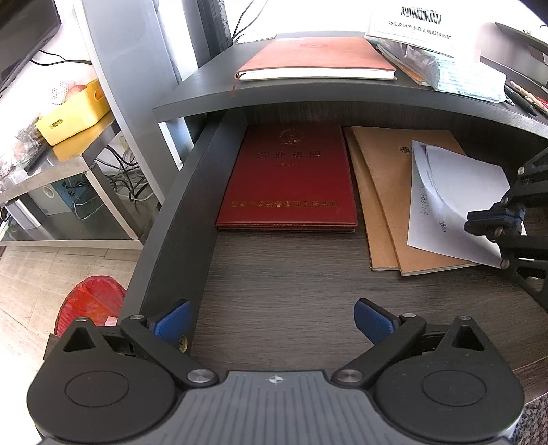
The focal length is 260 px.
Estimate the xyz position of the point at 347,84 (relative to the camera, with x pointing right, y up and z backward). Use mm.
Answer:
(56, 127, -172)

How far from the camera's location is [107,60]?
320 millimetres

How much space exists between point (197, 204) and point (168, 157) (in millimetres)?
407

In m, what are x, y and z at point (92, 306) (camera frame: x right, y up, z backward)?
(-0.477, -0.169, -0.515)

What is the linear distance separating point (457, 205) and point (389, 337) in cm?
25.2

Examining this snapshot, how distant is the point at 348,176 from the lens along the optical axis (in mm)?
276

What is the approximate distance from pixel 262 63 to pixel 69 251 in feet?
4.088

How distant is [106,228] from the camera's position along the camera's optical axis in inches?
26.62

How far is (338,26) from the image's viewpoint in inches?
16.65

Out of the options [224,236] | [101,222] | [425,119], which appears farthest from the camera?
[101,222]

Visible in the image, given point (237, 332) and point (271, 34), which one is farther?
point (271, 34)

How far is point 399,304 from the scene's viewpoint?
0.199 meters

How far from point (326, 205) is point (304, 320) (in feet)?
0.382

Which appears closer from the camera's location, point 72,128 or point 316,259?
point 316,259

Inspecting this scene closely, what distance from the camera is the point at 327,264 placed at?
0.753ft

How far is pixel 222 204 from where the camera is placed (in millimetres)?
265

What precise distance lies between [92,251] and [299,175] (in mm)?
1043

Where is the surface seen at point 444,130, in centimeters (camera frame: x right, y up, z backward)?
(28.4, 18.9, -33.6)

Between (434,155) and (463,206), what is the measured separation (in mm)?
96

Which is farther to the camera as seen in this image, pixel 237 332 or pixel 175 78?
pixel 175 78

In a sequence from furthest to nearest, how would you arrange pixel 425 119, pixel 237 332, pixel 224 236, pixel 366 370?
pixel 425 119
pixel 224 236
pixel 237 332
pixel 366 370

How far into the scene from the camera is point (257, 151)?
1.048 ft

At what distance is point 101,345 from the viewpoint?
0.208 feet
